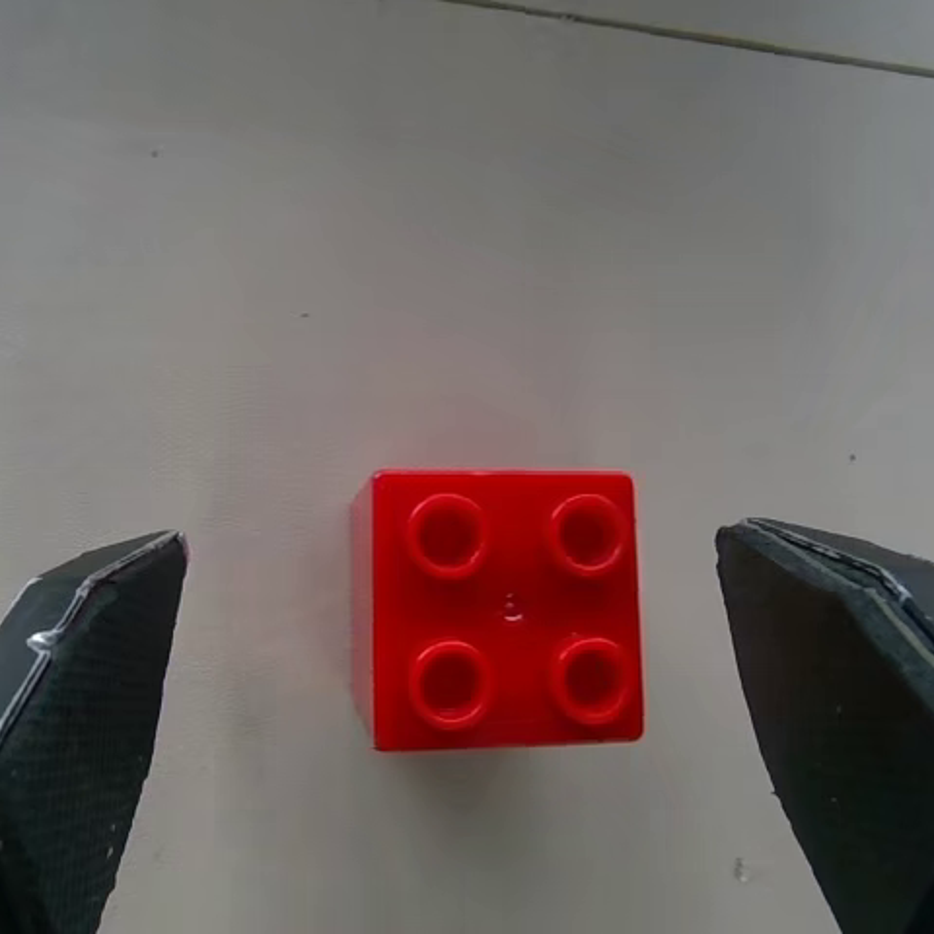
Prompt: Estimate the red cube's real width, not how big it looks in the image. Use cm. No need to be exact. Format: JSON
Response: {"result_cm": 4}

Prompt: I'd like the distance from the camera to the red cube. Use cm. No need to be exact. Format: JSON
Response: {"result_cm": 10}

